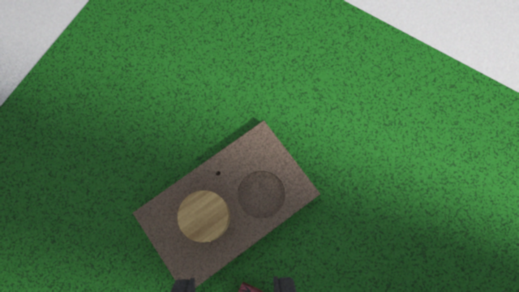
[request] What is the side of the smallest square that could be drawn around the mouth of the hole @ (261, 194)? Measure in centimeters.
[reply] 4.0
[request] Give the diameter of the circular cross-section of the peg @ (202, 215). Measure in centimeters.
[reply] 4.0
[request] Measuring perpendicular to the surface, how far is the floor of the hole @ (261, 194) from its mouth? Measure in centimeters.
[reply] 0.6
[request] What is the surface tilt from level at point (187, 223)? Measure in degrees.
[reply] 0
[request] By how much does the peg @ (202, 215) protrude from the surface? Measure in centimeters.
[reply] 1.6
